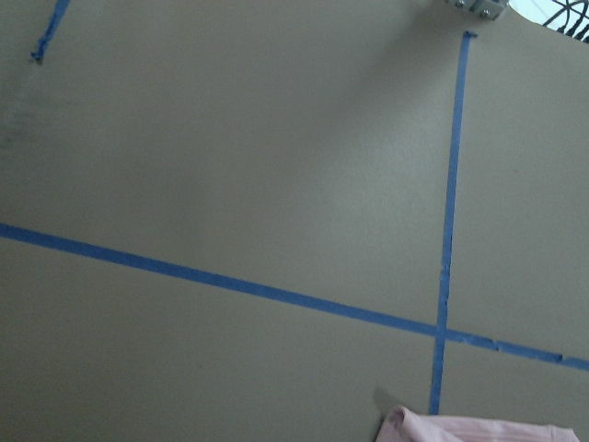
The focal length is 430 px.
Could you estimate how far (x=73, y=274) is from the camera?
324 mm

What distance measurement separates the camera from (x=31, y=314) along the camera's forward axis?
1.018 ft

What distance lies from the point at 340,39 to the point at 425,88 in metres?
0.104

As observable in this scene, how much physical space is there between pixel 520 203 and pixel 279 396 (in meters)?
0.308

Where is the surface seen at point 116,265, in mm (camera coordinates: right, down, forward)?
(-139, 33, 333)

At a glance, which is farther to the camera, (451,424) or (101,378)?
(451,424)

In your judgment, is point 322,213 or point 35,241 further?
point 322,213

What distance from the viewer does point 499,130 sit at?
1.511 ft

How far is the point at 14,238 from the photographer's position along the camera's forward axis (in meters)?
0.322

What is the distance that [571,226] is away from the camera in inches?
17.61

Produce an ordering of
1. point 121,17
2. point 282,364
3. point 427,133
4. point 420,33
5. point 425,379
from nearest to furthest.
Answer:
point 282,364 → point 425,379 → point 121,17 → point 427,133 → point 420,33

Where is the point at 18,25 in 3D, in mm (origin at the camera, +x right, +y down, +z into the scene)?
(-239, -172, 368)

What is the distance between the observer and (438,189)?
421 millimetres

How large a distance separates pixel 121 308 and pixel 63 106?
0.177 m

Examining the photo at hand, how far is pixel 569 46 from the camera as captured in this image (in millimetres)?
523

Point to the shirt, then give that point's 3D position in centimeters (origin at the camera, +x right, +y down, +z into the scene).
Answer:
[479, 427], at (15.7, 17.4, 36.4)

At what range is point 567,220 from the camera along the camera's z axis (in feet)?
1.470

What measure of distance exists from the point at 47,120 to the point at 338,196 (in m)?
0.254
